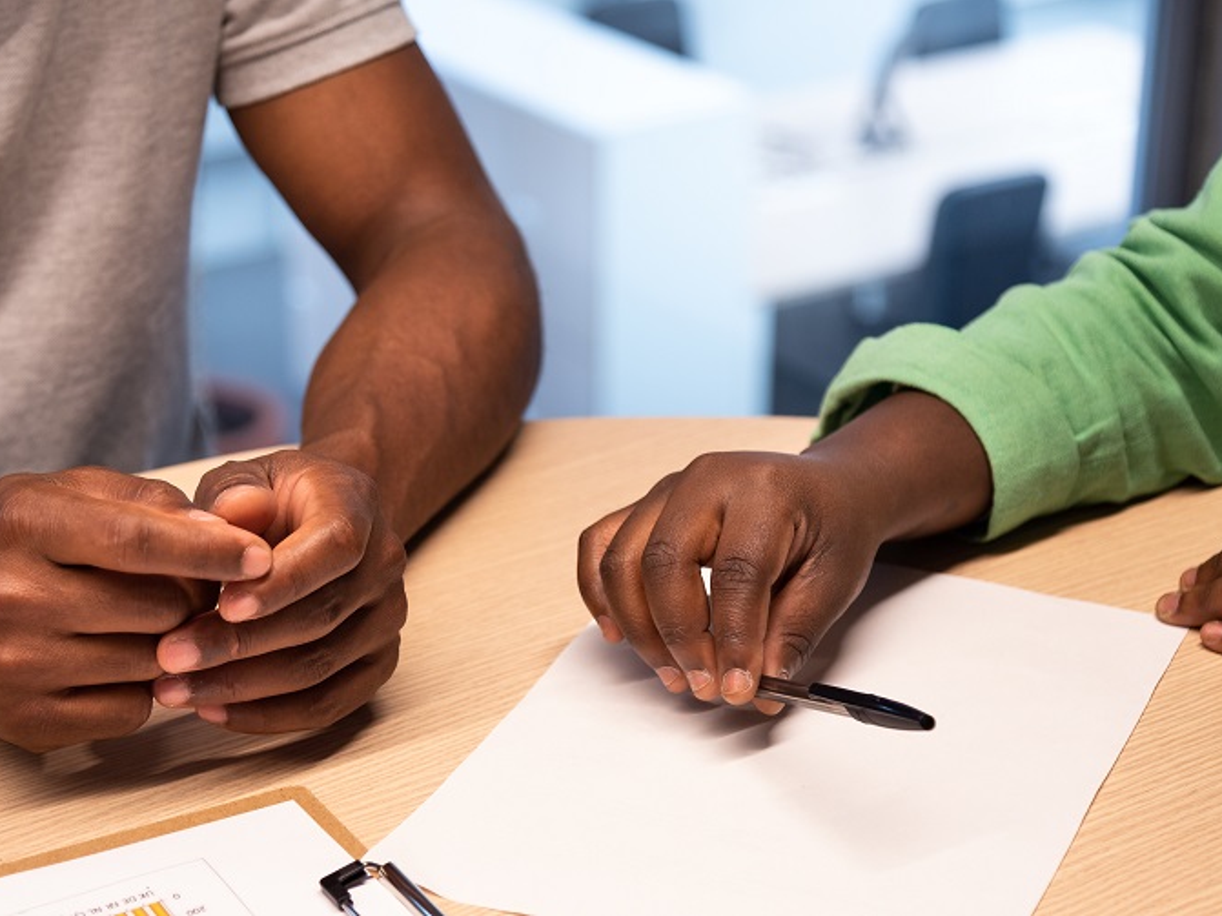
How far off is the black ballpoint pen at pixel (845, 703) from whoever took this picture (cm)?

Looks like 103.1 cm.

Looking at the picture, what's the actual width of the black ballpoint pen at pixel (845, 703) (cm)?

Around 1.0 cm across.

